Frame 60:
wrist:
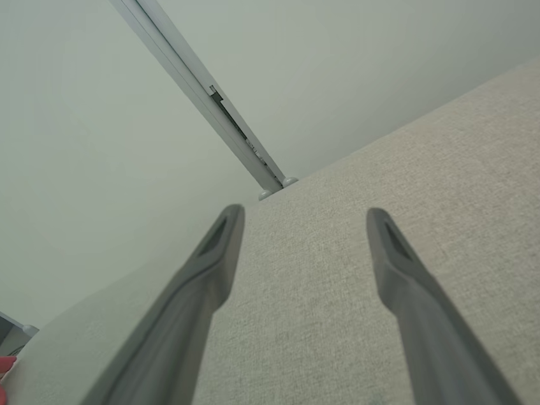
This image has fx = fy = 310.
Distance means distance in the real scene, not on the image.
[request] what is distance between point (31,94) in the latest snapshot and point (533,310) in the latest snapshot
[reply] ~85.8 cm
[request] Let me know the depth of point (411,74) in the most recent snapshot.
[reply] It's about 58.3 cm away.
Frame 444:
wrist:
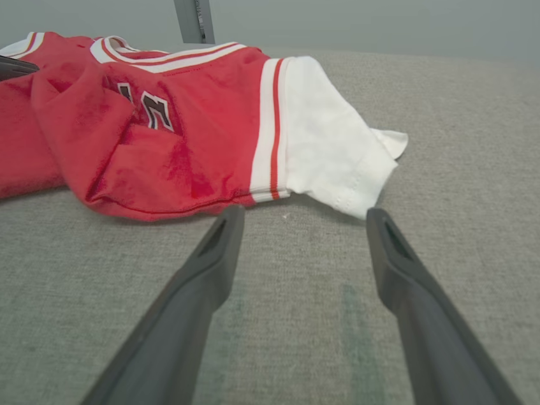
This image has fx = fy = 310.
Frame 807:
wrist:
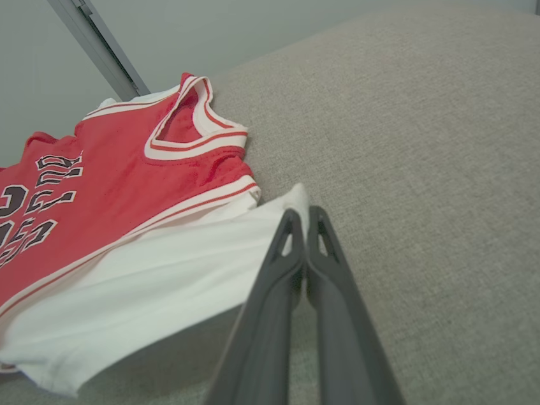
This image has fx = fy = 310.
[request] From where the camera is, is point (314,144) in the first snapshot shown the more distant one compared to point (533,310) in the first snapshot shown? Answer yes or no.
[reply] yes
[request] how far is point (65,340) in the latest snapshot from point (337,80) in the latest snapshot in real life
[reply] It's about 25.7 cm.
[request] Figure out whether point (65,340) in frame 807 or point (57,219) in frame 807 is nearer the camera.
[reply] It's point (65,340) in frame 807.
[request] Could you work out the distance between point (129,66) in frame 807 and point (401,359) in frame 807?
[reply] It's about 74.8 cm.
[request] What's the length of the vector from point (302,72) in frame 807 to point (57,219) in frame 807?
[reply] roughly 24.8 cm
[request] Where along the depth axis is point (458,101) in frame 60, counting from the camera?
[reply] 35.9 cm, roughly.
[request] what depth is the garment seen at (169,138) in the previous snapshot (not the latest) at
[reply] 18.4 cm, roughly.
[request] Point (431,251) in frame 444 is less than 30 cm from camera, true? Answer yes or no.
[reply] yes
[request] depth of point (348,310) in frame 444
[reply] It's roughly 12.6 cm from the lens.
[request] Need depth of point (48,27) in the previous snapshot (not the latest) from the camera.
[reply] I'd say 63.9 cm.
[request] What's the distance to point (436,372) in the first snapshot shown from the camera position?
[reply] Looks like 5.7 cm.
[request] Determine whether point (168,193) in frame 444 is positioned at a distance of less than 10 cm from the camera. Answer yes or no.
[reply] no
